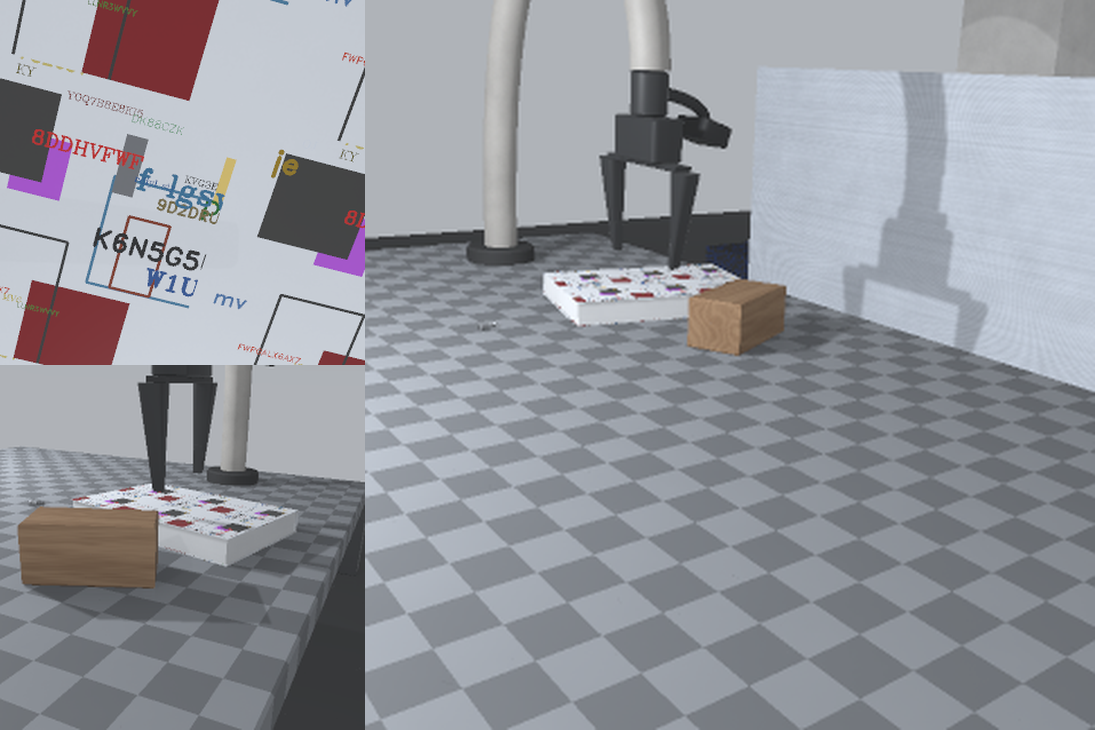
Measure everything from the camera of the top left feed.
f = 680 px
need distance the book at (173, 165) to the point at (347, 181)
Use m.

approx 0.04 metres

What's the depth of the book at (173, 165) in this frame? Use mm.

That's 158 millimetres.

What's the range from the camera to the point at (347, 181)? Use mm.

Around 162 millimetres.

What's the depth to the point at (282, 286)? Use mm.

Maybe 170 millimetres.

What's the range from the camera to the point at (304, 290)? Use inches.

7 inches, roughly.

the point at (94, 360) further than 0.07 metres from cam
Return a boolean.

true

